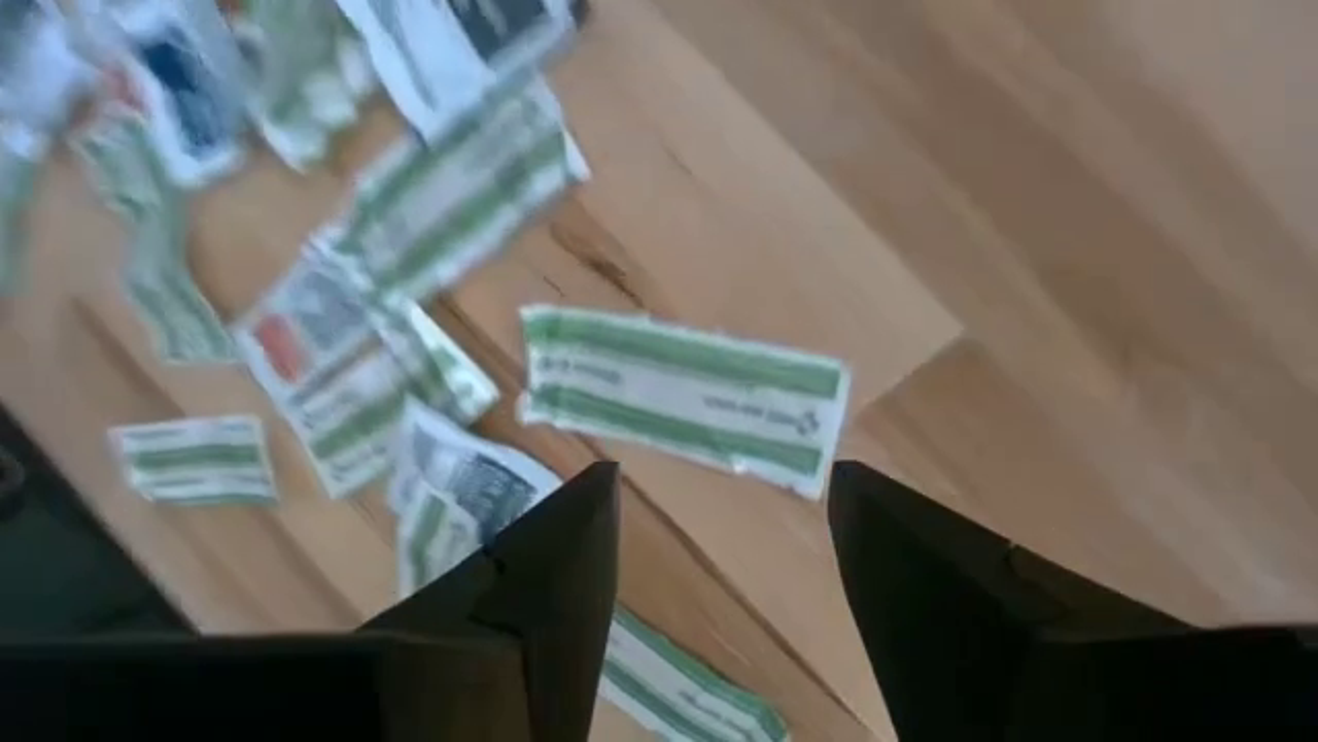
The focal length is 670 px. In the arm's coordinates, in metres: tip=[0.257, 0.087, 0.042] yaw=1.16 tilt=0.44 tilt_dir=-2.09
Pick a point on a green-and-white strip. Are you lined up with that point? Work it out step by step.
Green-and-white strip: pixel (684, 396)
Where the gripper would land: (812, 386)
Offset right in the image ≈ -0.031 m
Offset up in the image ≈ -0.006 m
Image right, in the arm's axes = (cos(yaw), sin(yaw)) = (cos(1.16), sin(1.16)) = (0.399, 0.917)
Image up, in the arm's axes = (-sin(yaw), cos(yaw)) = (-0.917, 0.399)
Move = offset right · image right + offset up · image up = -0.031 · (0.399, 0.917) + (-0.006) · (-0.917, 0.399) = (-0.007, -0.031) m
Goal = tip + move = (0.257, 0.087) + (-0.007, -0.031) = (0.250, 0.056) m
Distance to move = √((-0.007)² + (-0.031)²) = 0.032 m
Lined up (within 0.02 m)? 0.032 ≥ 0.02, so no
